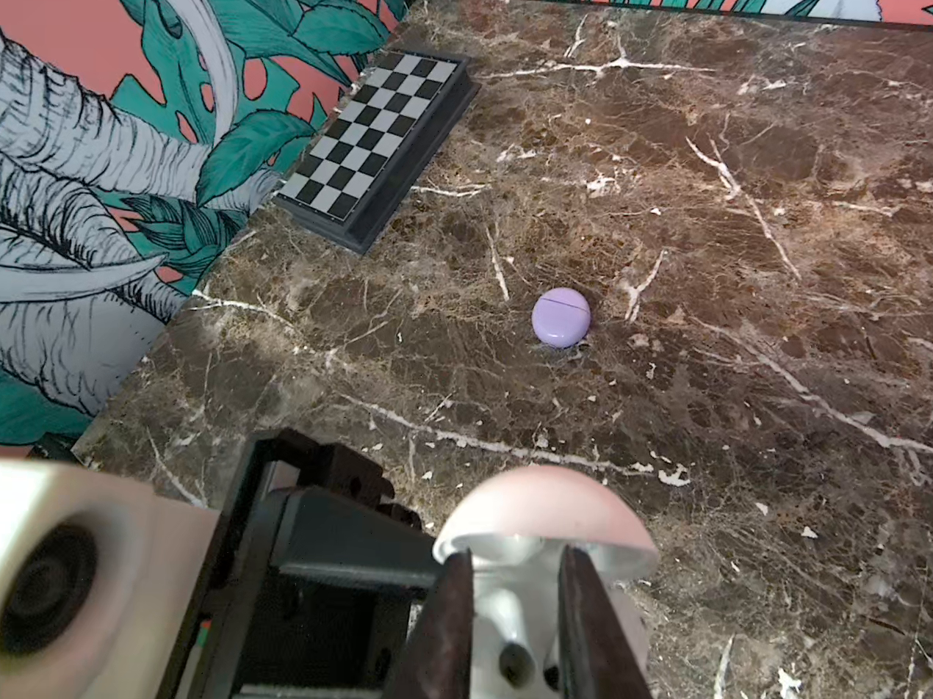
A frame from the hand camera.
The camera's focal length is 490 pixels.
Ignoring horizontal offset, is the raised lid down or up from the white earbud in the frame?
A) down B) up
B
Should the folded chessboard at [379, 142] go down or up in the frame in order to reach the white earbud?
A) up B) down
B
Picture-wise, does getting the folded chessboard at [379, 142] to the closed lilac case at [561, 316] require moving it down or up?
A) up B) down
B
In terms of the image's left and right, which way does the raised lid go to reach the folded chessboard at [379, 142]?
A) right B) left
B
